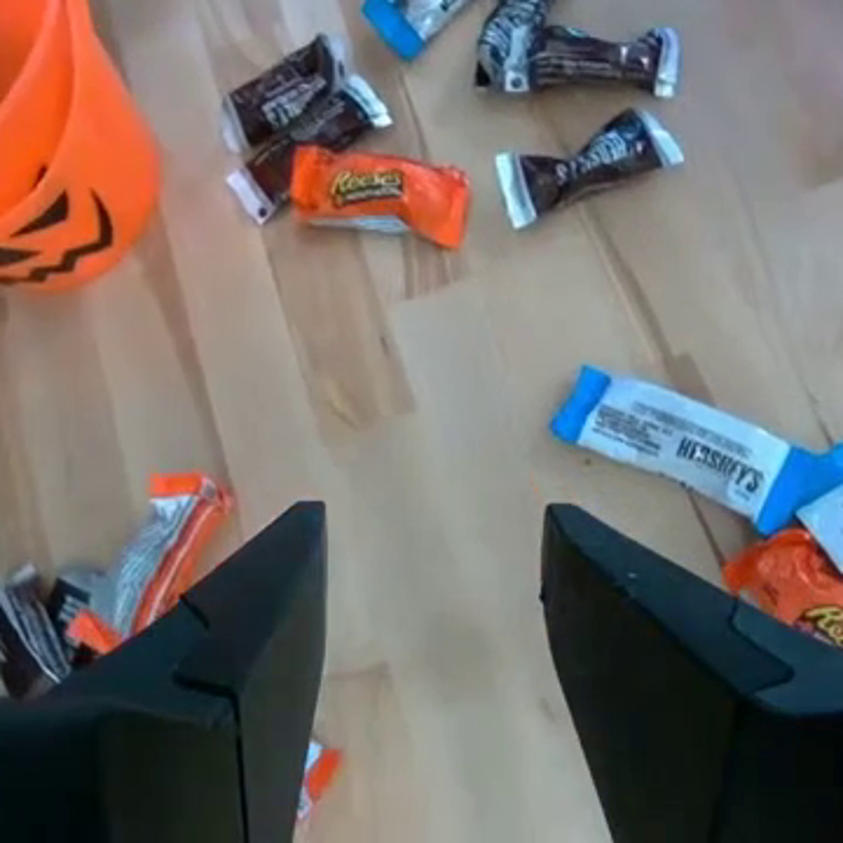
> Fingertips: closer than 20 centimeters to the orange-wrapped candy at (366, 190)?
Nope
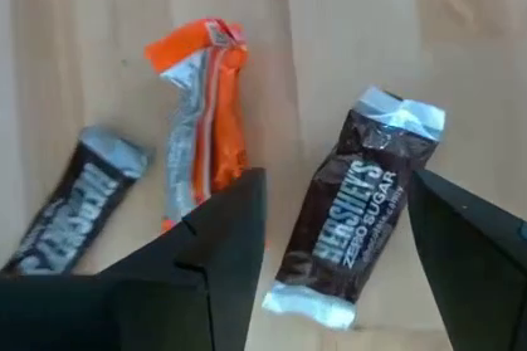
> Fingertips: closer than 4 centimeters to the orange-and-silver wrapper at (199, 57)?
Nope
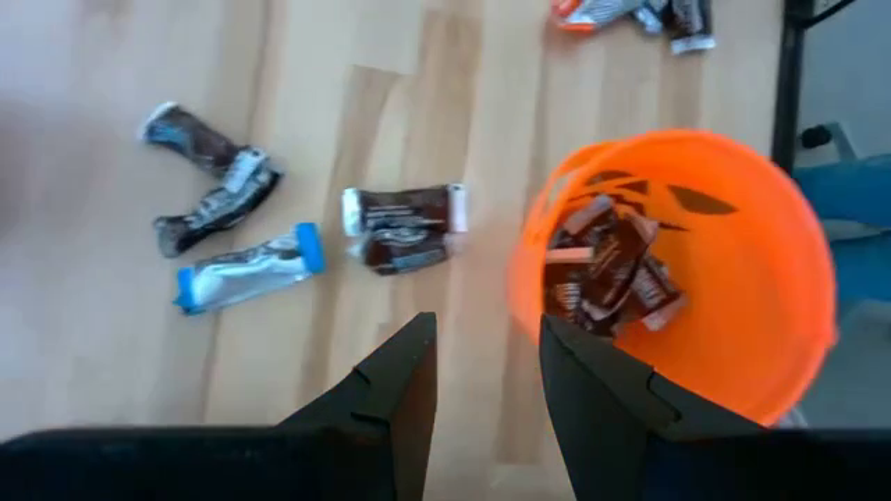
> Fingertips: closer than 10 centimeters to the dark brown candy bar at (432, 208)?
Nope
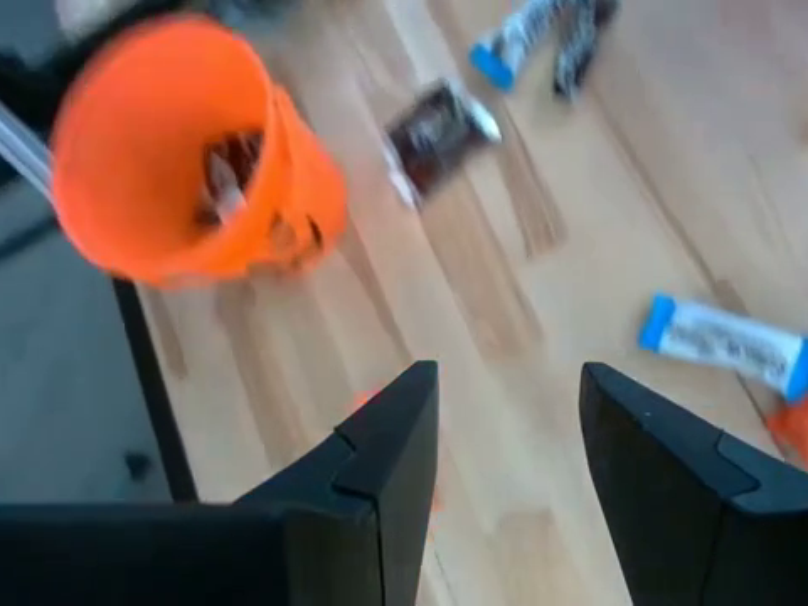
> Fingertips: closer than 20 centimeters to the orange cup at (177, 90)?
Nope
